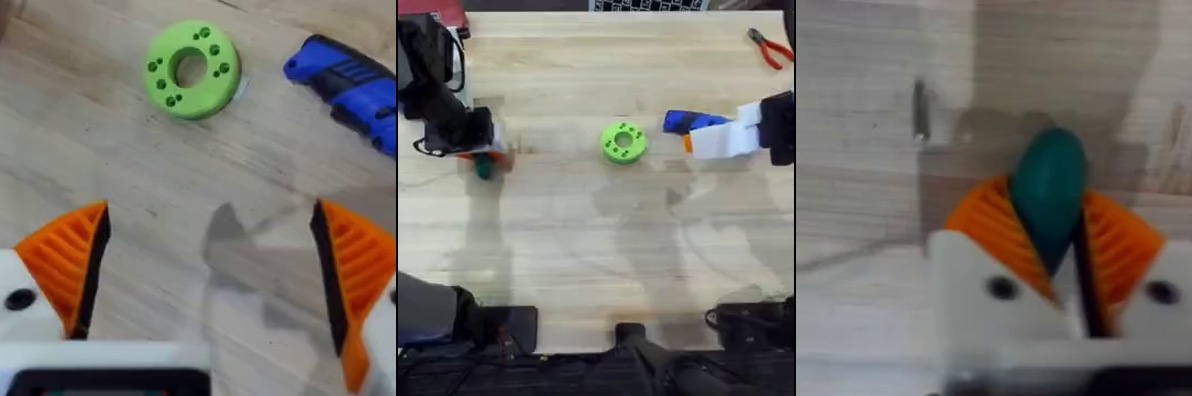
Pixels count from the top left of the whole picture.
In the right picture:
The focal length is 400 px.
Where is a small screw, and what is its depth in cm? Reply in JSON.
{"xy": [918, 110], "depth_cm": 17.2}
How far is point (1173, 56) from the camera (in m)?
0.165
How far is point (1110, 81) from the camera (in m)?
0.169
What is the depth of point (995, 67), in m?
0.164
